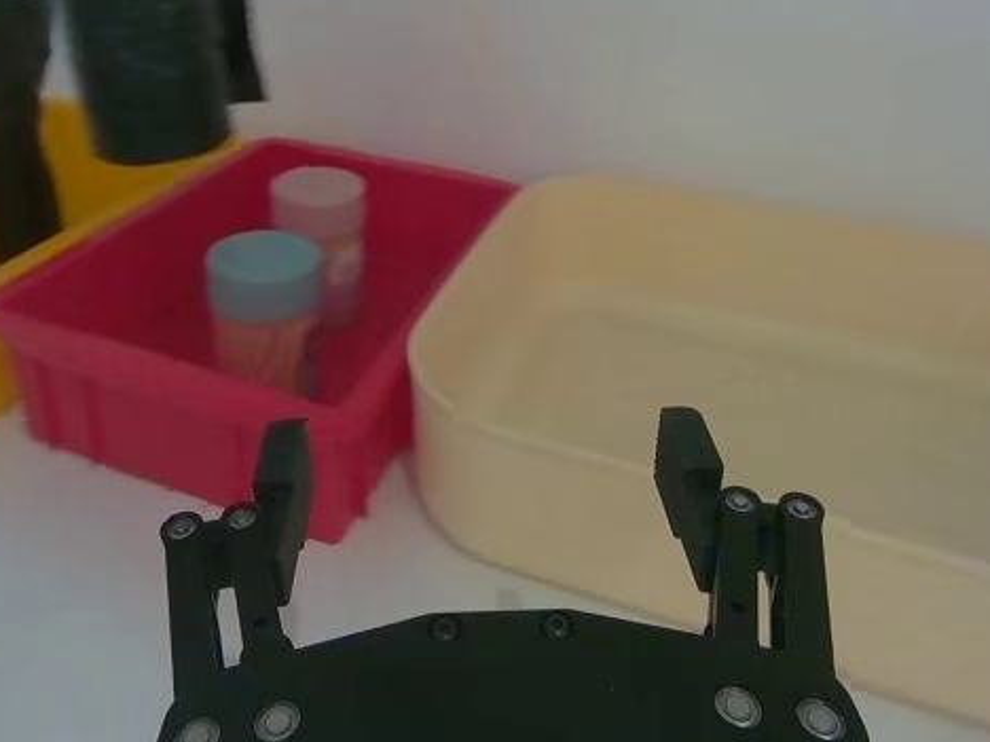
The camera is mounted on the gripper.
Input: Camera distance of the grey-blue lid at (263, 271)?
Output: About 13.6 in from the camera.
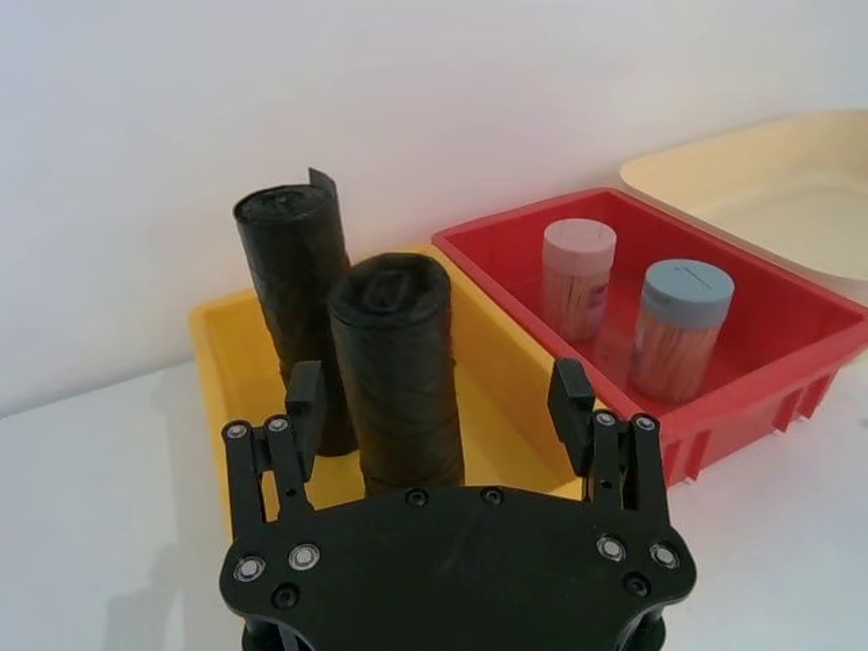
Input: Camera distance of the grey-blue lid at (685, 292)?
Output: About 11.9 in from the camera.
